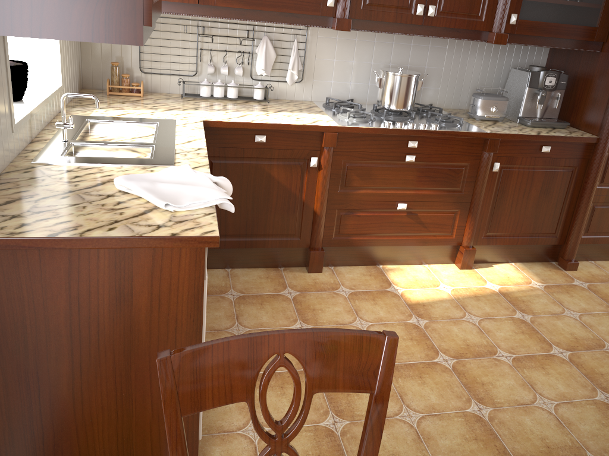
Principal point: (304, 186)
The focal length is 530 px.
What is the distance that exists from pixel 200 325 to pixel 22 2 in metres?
0.86

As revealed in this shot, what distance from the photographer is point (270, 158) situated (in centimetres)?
259

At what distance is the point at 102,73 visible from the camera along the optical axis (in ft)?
9.29

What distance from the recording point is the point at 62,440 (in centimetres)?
142

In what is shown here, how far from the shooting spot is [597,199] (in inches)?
123

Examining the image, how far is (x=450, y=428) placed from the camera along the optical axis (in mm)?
1865

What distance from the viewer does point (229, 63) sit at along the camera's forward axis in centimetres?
295

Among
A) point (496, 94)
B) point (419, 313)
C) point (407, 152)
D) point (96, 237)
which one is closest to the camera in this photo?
point (96, 237)

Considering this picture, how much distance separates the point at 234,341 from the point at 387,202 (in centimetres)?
217

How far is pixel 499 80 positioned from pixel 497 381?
6.42 ft

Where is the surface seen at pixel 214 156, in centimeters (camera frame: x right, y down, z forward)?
(-43, -14, 253)

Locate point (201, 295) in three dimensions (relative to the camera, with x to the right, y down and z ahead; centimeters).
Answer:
(-26, 28, 136)

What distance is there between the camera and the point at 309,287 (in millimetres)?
2679

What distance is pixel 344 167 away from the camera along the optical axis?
2698 millimetres

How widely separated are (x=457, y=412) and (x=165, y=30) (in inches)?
90.6

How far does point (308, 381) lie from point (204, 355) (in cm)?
16

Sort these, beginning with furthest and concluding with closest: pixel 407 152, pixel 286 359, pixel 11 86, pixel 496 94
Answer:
pixel 496 94, pixel 407 152, pixel 11 86, pixel 286 359

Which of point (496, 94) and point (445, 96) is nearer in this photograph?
point (496, 94)

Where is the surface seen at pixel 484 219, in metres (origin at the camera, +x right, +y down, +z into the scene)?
(1.03, 0.19, 2.99)

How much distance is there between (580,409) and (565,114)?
1823mm

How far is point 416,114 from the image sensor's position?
9.89 feet

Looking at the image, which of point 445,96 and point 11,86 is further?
point 445,96

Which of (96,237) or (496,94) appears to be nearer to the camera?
(96,237)
